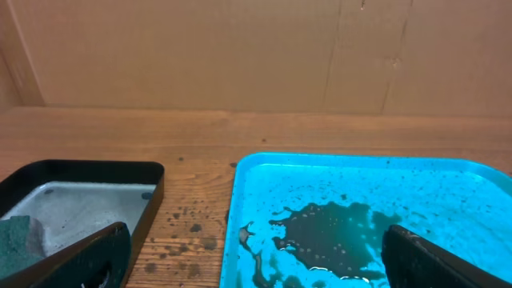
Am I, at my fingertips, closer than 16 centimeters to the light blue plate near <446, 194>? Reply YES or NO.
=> NO.
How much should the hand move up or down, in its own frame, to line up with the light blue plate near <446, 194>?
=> Down by 15.3 centimeters.
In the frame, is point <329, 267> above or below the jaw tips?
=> Below.
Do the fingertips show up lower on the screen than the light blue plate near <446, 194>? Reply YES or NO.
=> YES.
